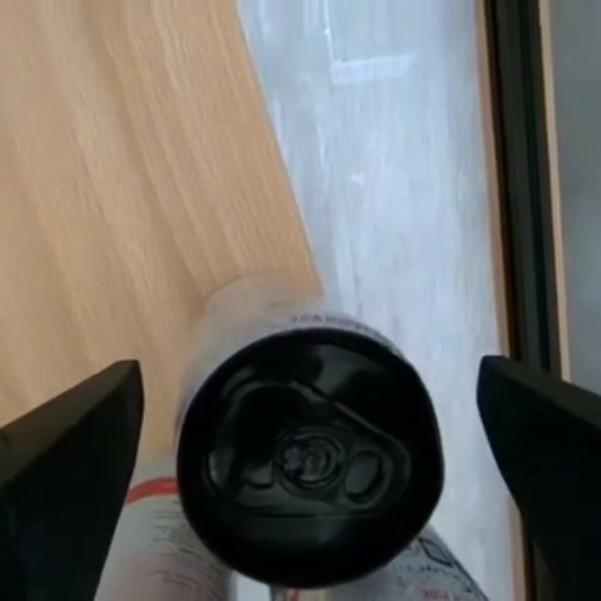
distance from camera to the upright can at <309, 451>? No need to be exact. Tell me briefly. Relative to the camera, the upright can at <309, 451> sits at a depth of 10cm.
